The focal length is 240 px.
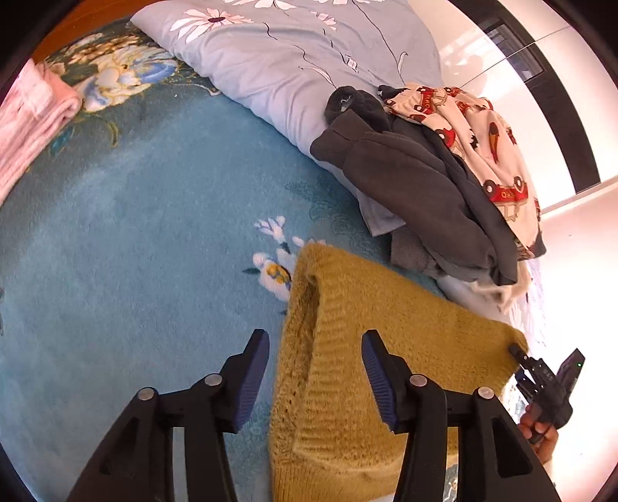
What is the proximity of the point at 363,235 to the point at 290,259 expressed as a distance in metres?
0.111

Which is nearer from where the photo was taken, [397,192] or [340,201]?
[397,192]

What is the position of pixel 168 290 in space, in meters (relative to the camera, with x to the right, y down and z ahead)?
(-0.123, 0.017, 0.175)

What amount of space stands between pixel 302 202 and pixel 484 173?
9.62 inches

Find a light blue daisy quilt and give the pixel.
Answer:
(290,58)

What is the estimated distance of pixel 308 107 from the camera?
248 mm

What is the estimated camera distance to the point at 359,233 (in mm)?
298

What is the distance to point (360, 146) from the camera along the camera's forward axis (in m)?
0.212

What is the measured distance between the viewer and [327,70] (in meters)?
0.299

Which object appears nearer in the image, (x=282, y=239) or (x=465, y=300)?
(x=282, y=239)

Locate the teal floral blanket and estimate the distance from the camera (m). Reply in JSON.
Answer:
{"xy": [135, 251], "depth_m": 0.166}

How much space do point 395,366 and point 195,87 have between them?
1.265ft

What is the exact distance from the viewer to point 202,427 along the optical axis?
2.08 inches

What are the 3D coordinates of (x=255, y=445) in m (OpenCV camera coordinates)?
(-0.053, 0.160, 0.170)

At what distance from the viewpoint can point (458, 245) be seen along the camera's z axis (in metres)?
0.242

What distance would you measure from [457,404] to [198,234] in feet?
0.738

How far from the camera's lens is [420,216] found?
232 mm

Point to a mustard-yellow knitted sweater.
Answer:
[348, 348]

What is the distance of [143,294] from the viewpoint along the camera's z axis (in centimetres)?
16.3
